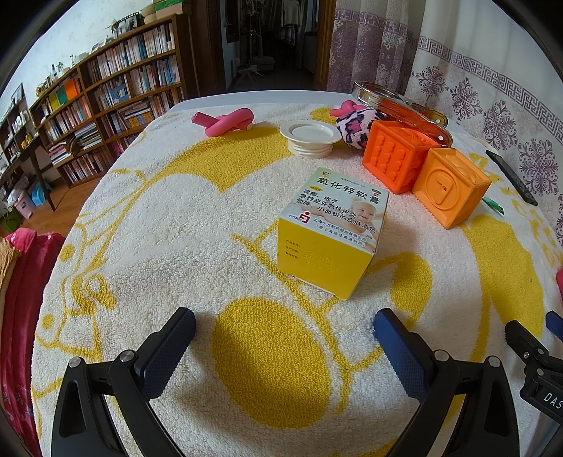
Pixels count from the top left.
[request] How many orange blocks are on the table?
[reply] Two orange blocks.
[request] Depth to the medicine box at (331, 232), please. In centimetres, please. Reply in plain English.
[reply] About 8.9 centimeters from the camera.
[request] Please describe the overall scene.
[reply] The view shows a table covered with a white cloth bearing a yellow pattern, on which several small objects are placed. Black gripper fingers appear at the lower edge of the image. Shelves filled with books stand in the background on the left, and a patterned curtain hangs on the right.
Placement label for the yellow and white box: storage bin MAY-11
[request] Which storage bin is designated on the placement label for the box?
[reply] The designated storage bin is MAY-11.
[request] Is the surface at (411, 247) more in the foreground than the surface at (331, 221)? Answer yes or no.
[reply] No.
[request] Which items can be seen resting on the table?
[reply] The table holds a yellow and white box, a round white lidded container, orange blocks, a pink object, a patterned item, a reddish-brown translucent object and a dark, slender object.
